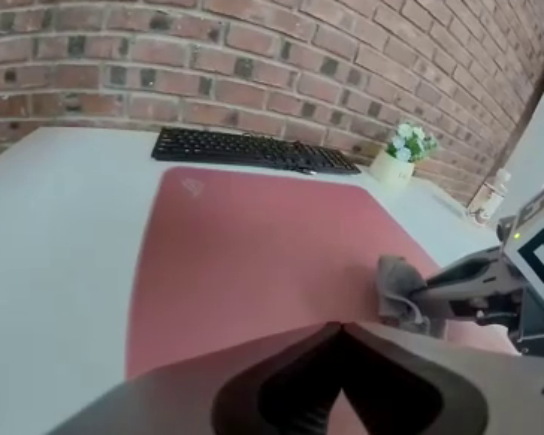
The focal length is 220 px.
the spot at (269,18) camera distance - 0.389 m
which farther the spot at (443,186) vs the spot at (375,51) - the spot at (443,186)
viewer distance to the spot at (275,114) - 0.526 m
proximity winner the spot at (286,73) vs the spot at (162,325) - the spot at (162,325)
the spot at (531,301) depth - 0.084 m
